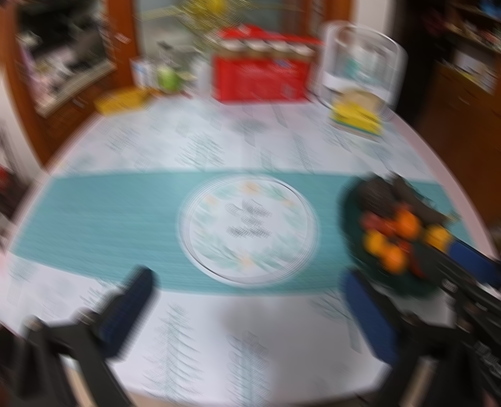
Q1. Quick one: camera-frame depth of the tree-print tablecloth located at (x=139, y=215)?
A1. 32 cm

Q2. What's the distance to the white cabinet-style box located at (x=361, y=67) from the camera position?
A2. 54 cm

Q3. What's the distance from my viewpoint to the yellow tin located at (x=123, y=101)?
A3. 59 cm

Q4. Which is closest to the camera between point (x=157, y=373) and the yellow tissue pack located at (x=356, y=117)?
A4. Point (x=157, y=373)

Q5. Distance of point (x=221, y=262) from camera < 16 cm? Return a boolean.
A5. False

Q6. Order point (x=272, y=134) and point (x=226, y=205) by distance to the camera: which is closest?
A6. Point (x=226, y=205)

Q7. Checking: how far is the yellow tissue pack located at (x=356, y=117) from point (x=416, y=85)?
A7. 243 cm

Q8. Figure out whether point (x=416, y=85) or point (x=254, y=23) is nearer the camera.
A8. Point (x=254, y=23)

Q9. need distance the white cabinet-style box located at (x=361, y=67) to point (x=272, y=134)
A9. 41 cm

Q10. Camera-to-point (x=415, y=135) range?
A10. 58 cm

